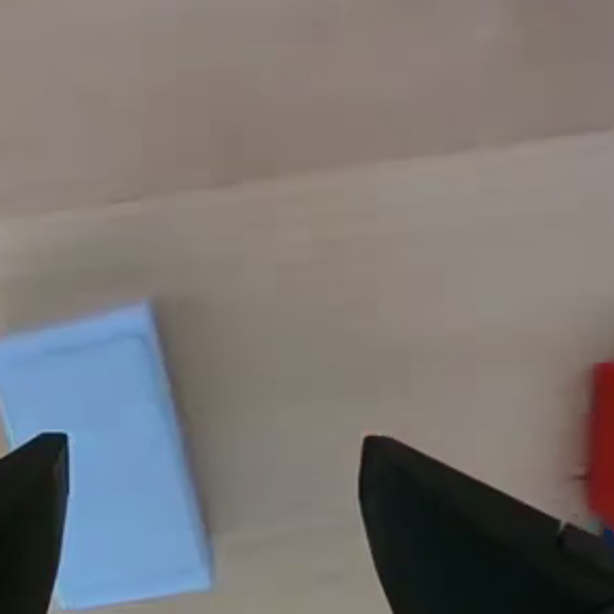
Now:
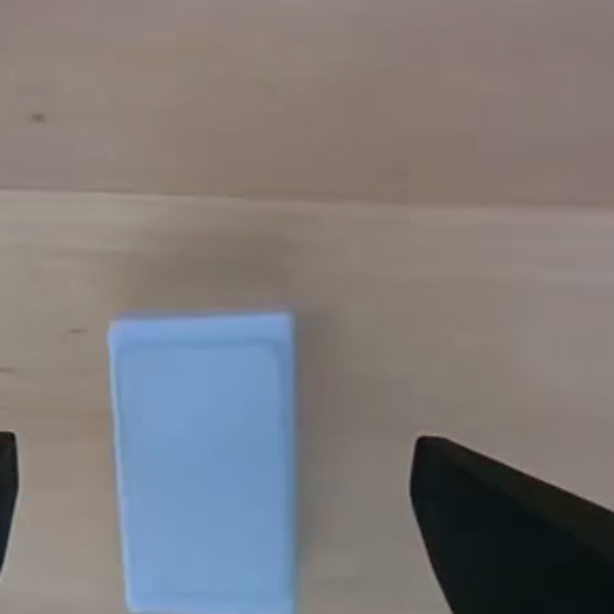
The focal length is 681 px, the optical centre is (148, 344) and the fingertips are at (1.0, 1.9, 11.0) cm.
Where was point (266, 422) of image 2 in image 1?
[146, 409]
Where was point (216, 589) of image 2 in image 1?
[136, 574]
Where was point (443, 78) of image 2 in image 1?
[248, 65]
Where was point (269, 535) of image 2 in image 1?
[171, 514]
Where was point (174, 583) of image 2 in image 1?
[100, 577]
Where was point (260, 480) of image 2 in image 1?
[152, 465]
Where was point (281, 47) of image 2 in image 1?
[96, 63]
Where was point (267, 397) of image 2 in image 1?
[141, 386]
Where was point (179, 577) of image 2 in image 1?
[99, 569]
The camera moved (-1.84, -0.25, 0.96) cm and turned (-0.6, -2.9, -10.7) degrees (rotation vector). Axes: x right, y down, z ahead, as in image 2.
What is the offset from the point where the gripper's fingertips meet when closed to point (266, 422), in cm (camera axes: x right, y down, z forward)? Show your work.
Match in image 1: (146, 409)
Lens distortion: small
With the camera's turn undone = (146, 409) rotated by (0.6, 2.9, 10.7) degrees = (169, 404)
Disparity in x = 169 - 266 = -97 px
Pixels from centre = 169 - 148 = 21 px
Depth = (focal length * move right - pixels from centre * move ahead) / disparity = (681 * (-1.84) - 21 * 0.96) / (-97) = (-1253.04 - 20.16) / (-97) = -1273.2 / (-97) = 13.1 cm
Right of the camera = (x - centre x) * depth / focal length = (266 - 148) * 13.1 / 681 = 2.3 cm
Down from the camera = (y - centre y) * depth / focal length = (422 - 344) * 13.1 / 681 = 1.5 cm
From the fingertips = (right, down, depth) - fingertips = (2.3, 1.5, 13.1) - (1.0, 1.9, 11.0) = (1.3, -0.4, 2.1) cm
Between the fingers? no
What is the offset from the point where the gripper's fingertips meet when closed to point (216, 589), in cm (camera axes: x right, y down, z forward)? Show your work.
Match in image 1: (136, 574)
Lens distortion: small
With the camera's turn undone = (136, 574) rotated by (0.6, 2.9, 10.7) degrees = (129, 563)
Disparity in x = 129 - 216 = -87 px
Pixels from centre = 129 - 148 = -19 px
Depth = (focal length * move right - pixels from centre * move ahead) / disparity = (681 * (-1.84) - (-19) * 0.96) / (-87) = (-1253.04 - (-18.24)) / (-87) = -1234.8 / (-87) = 14.2 cm
Right of the camera = (x - centre x) * depth / focal length = (216 - 148) * 14.2 / 681 = 1.4 cm
Down from the camera = (y - centre y) * depth / focal length = (589 - 344) * 14.2 / 681 = 5.1 cm
From the fingertips = (right, down, depth) - fingertips = (1.4, 5.1, 14.2) - (1.0, 1.9, 11.0) = (0.4, 3.2, 3.2) cm
Between the fingers? no
